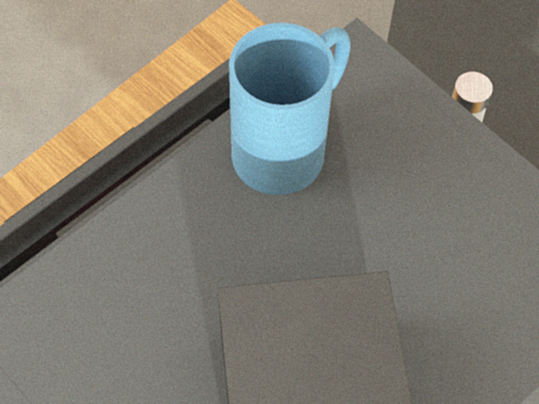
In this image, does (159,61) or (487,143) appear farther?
(159,61)

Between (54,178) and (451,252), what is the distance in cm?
50.9

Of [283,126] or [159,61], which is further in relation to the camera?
[159,61]

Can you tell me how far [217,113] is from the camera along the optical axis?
101.7 cm

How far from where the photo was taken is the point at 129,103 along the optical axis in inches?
45.21

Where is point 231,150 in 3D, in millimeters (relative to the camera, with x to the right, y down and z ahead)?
(-27, -37, 765)

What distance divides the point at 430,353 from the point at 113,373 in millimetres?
203

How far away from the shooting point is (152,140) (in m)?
0.98

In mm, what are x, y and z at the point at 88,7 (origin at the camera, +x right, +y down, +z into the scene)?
(-350, -375, 2094)

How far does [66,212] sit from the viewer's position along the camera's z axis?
950 mm

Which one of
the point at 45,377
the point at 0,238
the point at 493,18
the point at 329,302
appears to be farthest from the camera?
the point at 493,18

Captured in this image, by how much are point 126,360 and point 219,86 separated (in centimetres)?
37.6

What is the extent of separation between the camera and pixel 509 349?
0.70 metres

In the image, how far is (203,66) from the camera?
1.17 meters

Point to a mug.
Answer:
(283, 77)

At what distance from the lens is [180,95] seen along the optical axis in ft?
3.22

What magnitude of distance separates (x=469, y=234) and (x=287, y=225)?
0.406 ft

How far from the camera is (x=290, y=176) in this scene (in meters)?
0.73
